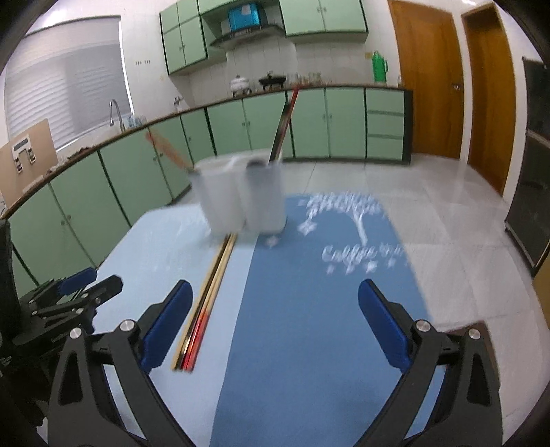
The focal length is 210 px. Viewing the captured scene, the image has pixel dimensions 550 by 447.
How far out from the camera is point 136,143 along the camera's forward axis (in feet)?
4.181

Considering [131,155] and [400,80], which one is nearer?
[131,155]

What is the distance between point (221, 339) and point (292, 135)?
205.0cm

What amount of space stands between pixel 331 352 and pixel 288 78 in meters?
2.465

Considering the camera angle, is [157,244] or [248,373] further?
[157,244]

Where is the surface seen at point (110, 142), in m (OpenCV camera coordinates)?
(-1.168, -0.580, 1.066)

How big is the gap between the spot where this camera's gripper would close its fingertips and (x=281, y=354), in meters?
0.112

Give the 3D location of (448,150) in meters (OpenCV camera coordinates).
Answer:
(2.178, -0.942, 1.862)

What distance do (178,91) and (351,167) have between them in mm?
2381

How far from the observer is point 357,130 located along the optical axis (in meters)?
1.733

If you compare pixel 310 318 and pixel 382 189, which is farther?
pixel 382 189

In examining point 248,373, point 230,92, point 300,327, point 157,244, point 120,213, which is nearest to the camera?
point 248,373

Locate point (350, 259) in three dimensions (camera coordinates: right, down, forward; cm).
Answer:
(10.4, 4.9, 28.0)

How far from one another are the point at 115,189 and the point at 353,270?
1589 millimetres

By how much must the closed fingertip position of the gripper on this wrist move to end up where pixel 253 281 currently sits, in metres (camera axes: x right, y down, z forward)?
(-0.031, 0.039, 0.146)

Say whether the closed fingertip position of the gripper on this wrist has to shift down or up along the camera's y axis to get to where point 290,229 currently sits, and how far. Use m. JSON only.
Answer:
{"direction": "up", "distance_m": 0.028}

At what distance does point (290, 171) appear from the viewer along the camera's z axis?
1.942 metres

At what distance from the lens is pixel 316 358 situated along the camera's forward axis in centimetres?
17.6

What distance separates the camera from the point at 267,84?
1902 millimetres

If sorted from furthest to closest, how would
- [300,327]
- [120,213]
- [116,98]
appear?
[116,98] > [120,213] > [300,327]

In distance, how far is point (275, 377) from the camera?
16.5cm

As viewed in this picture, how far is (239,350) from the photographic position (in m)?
0.195

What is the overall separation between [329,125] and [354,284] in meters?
1.896

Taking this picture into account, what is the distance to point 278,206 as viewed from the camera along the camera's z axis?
33.2 cm

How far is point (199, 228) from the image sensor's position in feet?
1.312

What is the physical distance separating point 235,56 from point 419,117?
2359 millimetres

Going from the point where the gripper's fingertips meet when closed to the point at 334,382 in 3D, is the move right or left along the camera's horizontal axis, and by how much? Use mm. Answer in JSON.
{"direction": "right", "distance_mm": 54}
